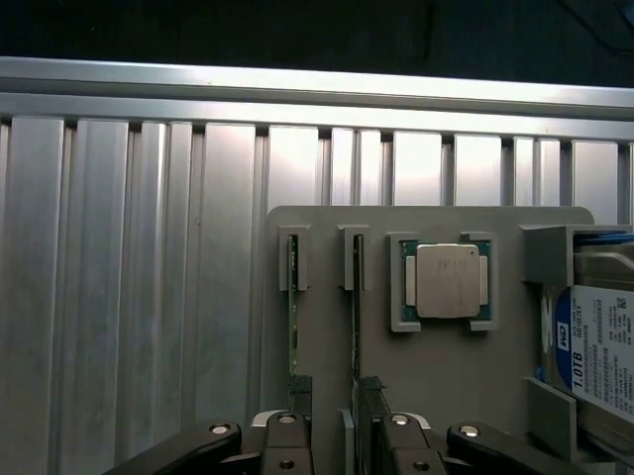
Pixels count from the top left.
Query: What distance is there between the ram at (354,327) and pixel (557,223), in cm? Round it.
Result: Approximately 15 centimeters.
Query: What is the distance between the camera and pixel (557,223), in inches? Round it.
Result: It's about 10 inches away.
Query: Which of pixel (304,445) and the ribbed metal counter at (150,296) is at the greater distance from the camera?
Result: It's the ribbed metal counter at (150,296).
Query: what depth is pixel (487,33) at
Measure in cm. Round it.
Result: Estimated at 115 centimeters.
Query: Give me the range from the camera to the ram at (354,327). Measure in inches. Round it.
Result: Depth: 9 inches.
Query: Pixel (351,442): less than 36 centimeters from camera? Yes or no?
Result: yes
